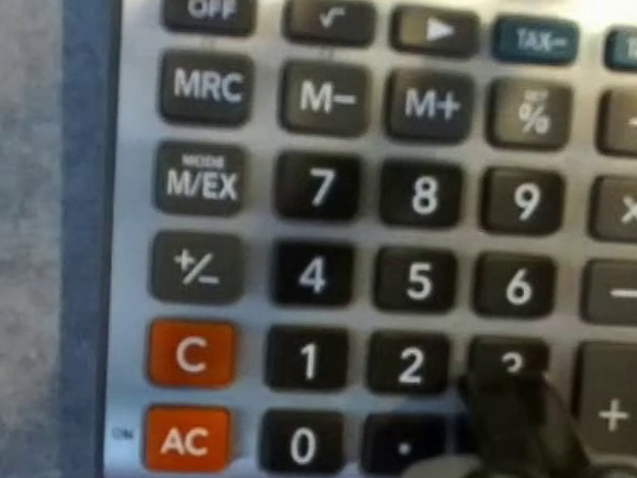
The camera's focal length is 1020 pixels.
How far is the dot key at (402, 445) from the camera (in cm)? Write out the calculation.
Actual size: about 1.4 cm
Opposite edges: (363, 445), (446, 445)
Apparent size = 446 - 363 = 83 px
Distance from the camera = focal length * actual size / apparent size = 1020 * 1.4 / 83 = 17.2 cm
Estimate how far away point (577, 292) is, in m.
0.175
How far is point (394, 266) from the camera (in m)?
0.169
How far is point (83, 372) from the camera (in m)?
0.178
